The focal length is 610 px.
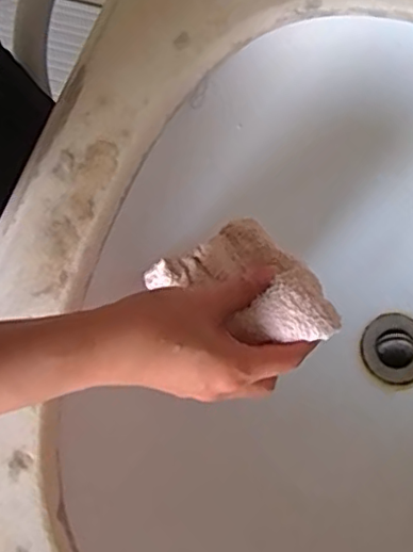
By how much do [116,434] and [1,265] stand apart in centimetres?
15.9

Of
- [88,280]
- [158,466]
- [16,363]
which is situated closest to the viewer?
[16,363]

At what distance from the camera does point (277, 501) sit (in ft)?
1.580

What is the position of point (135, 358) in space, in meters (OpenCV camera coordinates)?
(-0.035, 0.040, 0.319)

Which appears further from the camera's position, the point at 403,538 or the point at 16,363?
the point at 403,538

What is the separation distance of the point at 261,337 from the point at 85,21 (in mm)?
888

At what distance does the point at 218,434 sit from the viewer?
513mm

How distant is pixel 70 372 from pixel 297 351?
5.14 inches

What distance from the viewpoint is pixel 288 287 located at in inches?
14.24

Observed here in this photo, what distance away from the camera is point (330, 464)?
1.632 ft

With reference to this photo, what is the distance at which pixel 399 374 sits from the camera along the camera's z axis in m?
0.540

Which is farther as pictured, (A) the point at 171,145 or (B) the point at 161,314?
(A) the point at 171,145

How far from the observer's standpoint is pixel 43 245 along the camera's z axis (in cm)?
44.2

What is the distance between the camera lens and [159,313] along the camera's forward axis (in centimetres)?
33.1

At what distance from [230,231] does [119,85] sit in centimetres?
14.5

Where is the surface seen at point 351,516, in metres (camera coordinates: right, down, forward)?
(0.110, 0.178, 0.470)

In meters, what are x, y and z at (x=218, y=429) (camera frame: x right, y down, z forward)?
(0.011, 0.123, 0.515)

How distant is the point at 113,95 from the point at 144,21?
0.072m

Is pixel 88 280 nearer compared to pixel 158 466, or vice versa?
pixel 88 280

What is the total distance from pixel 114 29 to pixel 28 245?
0.186m

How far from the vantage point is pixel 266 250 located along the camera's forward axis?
395mm

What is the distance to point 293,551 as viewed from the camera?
45.8 centimetres

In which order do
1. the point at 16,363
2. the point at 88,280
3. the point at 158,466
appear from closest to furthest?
the point at 16,363, the point at 88,280, the point at 158,466
